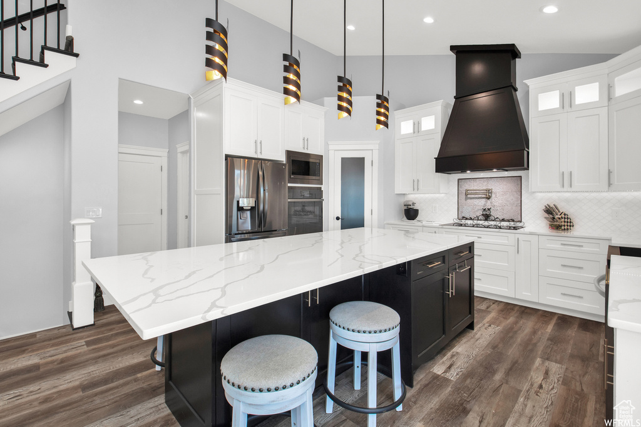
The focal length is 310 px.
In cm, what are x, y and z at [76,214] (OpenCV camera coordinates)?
(-241, 1, 303)

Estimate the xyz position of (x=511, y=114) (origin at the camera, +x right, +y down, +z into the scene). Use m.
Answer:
(2.26, -1.18, 3.65)

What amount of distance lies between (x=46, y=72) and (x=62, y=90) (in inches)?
12.7

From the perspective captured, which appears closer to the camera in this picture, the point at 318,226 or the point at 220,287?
the point at 220,287

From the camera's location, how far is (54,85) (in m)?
2.82

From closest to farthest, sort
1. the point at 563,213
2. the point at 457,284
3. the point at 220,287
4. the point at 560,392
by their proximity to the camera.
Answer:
the point at 220,287, the point at 560,392, the point at 457,284, the point at 563,213

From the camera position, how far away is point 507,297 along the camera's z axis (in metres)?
3.76

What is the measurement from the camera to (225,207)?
334cm

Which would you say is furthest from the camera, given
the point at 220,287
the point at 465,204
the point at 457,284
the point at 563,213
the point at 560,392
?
the point at 465,204

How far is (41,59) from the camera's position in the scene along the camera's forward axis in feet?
8.97

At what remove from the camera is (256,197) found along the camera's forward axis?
356 cm

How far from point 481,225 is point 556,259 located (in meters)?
0.91

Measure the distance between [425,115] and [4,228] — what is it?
16.9 feet

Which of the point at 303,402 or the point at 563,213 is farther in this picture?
the point at 563,213

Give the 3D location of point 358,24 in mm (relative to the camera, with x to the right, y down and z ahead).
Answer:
(506, -2535, 4117)

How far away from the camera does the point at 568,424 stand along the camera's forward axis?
170 cm

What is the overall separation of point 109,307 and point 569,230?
5424 mm

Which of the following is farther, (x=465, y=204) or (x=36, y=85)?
(x=465, y=204)

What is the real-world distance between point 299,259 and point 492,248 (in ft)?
10.1

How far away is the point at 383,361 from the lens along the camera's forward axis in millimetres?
2199

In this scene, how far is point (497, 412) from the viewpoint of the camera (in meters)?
1.80

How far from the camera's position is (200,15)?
3.79 meters

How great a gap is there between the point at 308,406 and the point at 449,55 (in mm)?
5037
